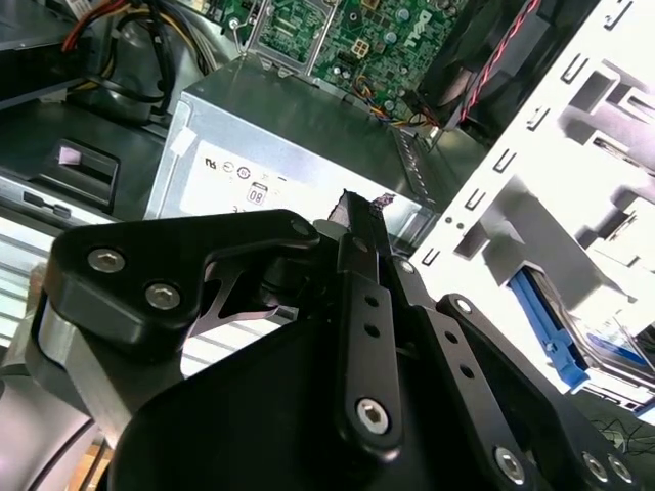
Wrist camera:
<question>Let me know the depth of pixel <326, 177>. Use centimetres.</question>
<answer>20.7 centimetres</answer>
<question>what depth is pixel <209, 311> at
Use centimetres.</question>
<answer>9.5 centimetres</answer>
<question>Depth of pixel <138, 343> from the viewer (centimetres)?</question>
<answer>6.8 centimetres</answer>
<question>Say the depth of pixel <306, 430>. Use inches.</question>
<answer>2.6 inches</answer>
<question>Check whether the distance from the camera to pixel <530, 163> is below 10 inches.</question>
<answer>No</answer>
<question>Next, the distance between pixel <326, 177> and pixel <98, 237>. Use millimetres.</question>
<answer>140 millimetres</answer>
